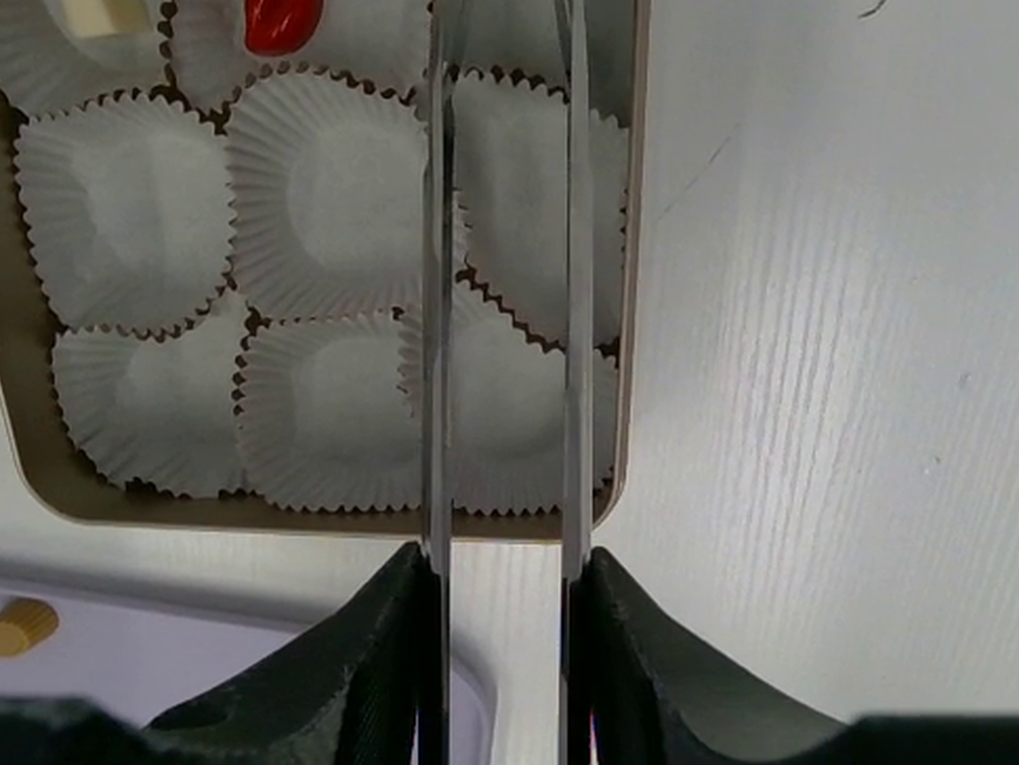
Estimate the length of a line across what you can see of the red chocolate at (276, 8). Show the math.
Real size ~ 2.2 cm
Edge pixels: (244, 8), (322, 8)
Size in pixels = 322 - 244 = 78 px
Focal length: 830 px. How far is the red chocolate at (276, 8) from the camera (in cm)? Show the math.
Distance from the camera = focal length * real size / size in pixels = 830 * 2.2 / 78 = 23.4 cm
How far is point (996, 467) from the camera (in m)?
0.279
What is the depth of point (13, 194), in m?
0.242
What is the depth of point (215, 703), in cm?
8.3
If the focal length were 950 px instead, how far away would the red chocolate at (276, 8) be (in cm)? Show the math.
Distance from the camera = focal length * real size / size in pixels = 950 * 2.2 / 78 = 26.8 cm
